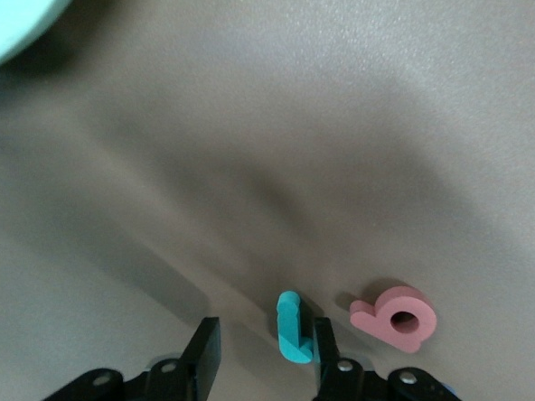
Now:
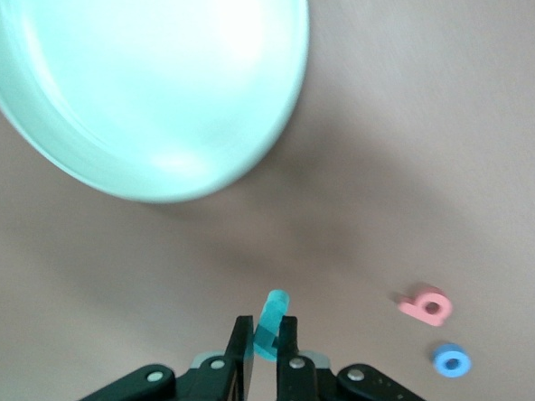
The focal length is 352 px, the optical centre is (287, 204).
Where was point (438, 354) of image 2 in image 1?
hidden
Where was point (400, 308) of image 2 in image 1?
[353, 321]
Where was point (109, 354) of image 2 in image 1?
out of view
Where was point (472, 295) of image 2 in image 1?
[469, 305]
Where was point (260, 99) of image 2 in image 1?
out of view
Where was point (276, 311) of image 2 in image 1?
moved
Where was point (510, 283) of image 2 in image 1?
[533, 287]
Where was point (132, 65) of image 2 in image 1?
out of view
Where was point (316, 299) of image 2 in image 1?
[220, 298]
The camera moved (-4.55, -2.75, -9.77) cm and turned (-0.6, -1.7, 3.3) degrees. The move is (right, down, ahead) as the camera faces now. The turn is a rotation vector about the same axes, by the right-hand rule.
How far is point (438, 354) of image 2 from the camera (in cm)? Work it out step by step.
In image 1: hidden, so can't triangulate
Depth: about 25.8 cm
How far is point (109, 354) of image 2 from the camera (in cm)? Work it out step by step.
In image 1: out of view, so can't triangulate
Depth: about 30.5 cm
